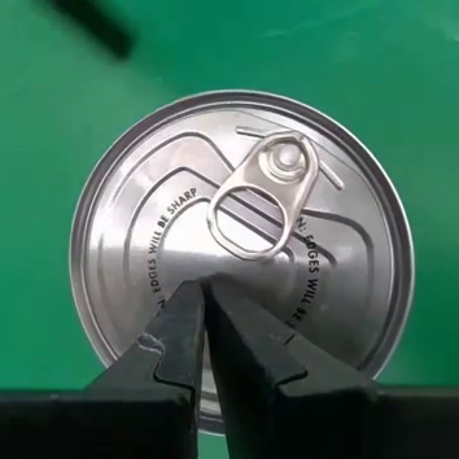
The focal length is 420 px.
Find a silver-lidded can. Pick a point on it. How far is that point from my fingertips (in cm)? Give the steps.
Where the fingertips would meet: at (213, 302), depth ≈ 10.9 cm
Silver-lidded can: at (243, 143), depth ≈ 10.5 cm
Forward = object depth - fingertip depth = 10.5 - 10.9 = -0.4 cm
Right of the fingertips ≈ 0.7 cm
Down from the fingertips ≈ -4.0 cm
Total distance = √(forward² + right² + down²) = √((-0.4)² + 0.7² + (-4.0)²) = 4.1 cm
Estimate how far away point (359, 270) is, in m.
0.098
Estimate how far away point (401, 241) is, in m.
0.097
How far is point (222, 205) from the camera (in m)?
0.104
